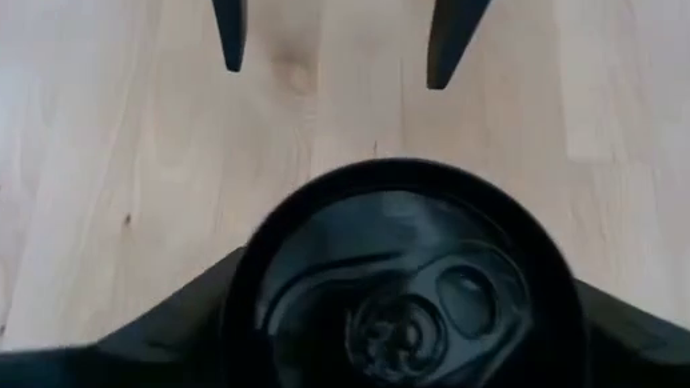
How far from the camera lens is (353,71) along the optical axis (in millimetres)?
241

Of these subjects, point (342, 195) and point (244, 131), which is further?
point (244, 131)

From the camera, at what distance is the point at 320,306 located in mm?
76

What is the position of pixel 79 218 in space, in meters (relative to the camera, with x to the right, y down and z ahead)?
(-0.134, 0.012, 0.213)

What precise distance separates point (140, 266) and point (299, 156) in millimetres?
96

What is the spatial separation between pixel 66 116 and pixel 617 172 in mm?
297

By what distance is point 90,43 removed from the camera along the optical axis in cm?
23.5

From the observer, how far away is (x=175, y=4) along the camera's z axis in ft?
0.801

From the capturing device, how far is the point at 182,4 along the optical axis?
24.4 centimetres

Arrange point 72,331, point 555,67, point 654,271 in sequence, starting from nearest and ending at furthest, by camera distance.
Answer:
point 72,331
point 654,271
point 555,67

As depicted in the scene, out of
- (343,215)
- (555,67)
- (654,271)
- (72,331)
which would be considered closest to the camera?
(343,215)

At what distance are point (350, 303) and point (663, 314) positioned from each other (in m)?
0.218

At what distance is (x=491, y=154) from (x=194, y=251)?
163 mm

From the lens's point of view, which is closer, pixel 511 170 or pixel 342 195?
pixel 342 195

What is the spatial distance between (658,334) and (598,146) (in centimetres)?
20.3

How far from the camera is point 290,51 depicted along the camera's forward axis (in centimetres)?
24.1

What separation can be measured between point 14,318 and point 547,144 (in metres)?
0.285

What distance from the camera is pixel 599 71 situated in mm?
250

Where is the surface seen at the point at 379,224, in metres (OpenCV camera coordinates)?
(0.006, 0.006, 0.079)

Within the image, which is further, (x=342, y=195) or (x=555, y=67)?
(x=555, y=67)

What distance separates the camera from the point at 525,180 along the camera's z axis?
23.2cm

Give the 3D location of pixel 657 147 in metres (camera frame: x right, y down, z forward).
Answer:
(0.171, -0.026, 0.241)

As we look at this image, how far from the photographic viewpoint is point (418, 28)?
0.250m
